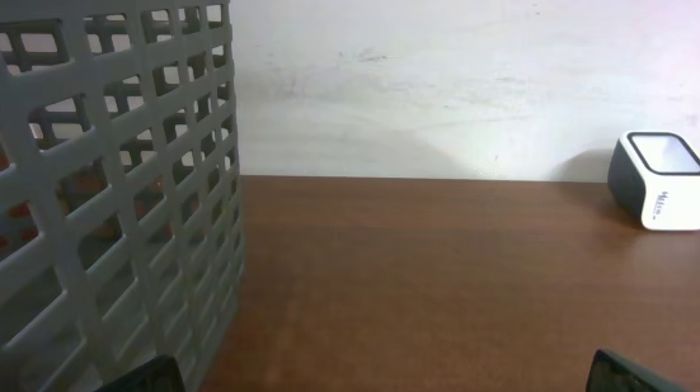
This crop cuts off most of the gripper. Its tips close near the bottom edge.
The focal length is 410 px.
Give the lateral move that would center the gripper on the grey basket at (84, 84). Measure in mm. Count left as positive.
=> 104
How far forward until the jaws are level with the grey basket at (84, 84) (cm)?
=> 7.7
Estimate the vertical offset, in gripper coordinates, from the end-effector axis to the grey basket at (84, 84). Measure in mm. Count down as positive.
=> -55
